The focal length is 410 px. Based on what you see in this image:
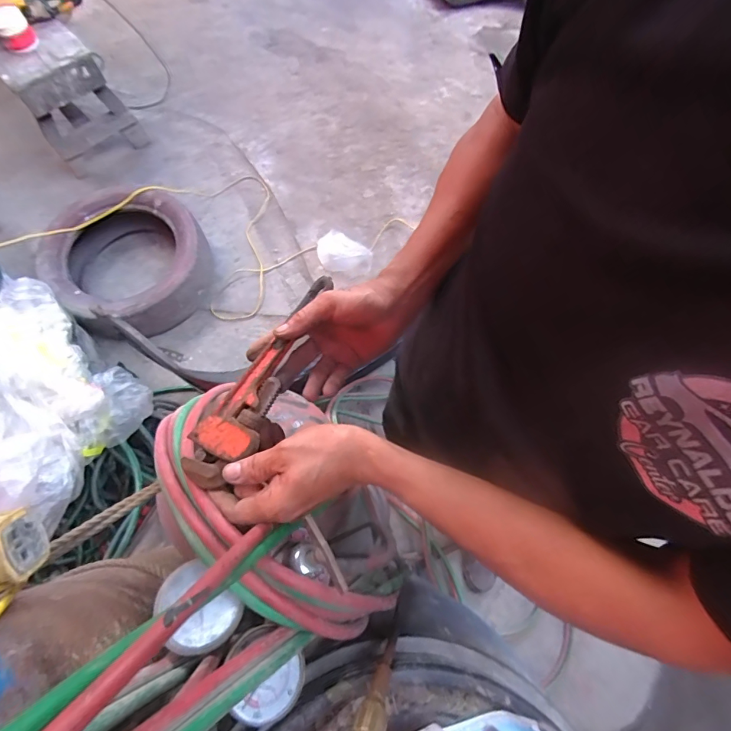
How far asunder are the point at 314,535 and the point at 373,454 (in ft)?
0.256

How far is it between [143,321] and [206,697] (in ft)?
4.245

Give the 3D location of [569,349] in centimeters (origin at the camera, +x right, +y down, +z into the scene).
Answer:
(12.2, -1.0, 24.5)

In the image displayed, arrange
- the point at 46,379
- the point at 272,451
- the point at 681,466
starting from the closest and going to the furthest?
the point at 681,466 < the point at 272,451 < the point at 46,379

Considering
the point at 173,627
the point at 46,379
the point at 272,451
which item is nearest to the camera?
the point at 173,627

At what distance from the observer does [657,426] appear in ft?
0.652

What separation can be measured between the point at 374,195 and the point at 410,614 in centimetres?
155.9

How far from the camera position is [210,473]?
0.358 meters

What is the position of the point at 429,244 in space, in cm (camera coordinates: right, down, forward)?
(6.5, -12.3, 41.7)

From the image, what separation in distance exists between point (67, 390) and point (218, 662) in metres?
0.956

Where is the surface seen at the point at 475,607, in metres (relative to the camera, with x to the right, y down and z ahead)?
(0.308, 0.681, 1.150)

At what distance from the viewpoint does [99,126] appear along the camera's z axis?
62.44 inches

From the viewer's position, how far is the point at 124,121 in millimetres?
1616

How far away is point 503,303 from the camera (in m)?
0.285

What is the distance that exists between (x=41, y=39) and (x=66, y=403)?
1297 mm

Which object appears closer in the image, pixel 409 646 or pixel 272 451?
pixel 272 451

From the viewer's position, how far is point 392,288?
1.344 feet

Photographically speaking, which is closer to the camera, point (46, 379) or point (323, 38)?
point (46, 379)

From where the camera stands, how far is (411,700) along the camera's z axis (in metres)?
0.374

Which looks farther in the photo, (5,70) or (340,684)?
(5,70)

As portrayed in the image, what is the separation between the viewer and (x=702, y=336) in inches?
6.77

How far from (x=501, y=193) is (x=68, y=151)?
1.910 metres

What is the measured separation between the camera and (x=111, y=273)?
1507 mm
